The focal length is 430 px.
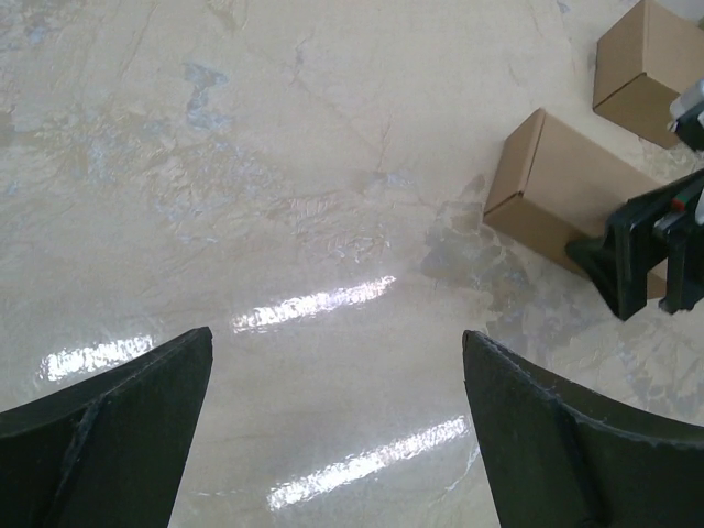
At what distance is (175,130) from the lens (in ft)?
1.031

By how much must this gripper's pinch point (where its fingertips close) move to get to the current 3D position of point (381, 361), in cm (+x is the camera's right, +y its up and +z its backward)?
(2.5, -4.6, -17.2)

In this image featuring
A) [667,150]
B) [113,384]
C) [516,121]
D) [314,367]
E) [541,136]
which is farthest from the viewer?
[667,150]

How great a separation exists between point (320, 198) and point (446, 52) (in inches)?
8.22

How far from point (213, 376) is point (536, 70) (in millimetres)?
431

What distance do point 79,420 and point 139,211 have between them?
24.8 cm

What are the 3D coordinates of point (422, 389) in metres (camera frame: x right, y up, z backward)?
(0.048, -0.093, -0.325)

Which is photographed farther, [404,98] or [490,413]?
[404,98]

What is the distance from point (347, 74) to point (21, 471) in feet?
1.215

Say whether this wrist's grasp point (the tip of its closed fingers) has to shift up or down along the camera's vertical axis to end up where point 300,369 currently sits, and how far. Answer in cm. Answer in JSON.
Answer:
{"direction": "down", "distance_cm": 4.7}

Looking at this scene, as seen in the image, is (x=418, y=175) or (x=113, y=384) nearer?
(x=113, y=384)

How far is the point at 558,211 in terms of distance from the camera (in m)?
0.337

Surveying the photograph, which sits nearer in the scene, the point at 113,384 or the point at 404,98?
the point at 113,384

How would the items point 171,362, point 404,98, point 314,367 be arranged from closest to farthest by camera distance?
point 171,362
point 314,367
point 404,98

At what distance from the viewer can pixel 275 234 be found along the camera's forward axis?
1.045 ft

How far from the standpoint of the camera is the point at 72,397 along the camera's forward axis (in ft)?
0.281

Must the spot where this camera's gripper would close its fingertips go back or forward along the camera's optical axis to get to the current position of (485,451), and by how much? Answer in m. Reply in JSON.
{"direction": "back", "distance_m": 0.028}

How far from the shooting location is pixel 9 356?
0.251m

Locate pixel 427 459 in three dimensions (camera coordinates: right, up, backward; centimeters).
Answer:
(5.0, -14.0, -31.3)

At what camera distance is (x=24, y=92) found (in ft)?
0.947

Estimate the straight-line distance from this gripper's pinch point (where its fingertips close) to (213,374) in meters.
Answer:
0.167

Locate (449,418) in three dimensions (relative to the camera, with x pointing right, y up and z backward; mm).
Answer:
(69, -115, -326)

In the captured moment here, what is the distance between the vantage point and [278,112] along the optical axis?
34.4cm

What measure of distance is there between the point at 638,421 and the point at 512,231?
0.321 m

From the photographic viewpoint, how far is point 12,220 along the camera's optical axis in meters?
0.268

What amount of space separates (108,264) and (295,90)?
0.646 feet

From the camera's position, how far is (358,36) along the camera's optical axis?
15.24 inches
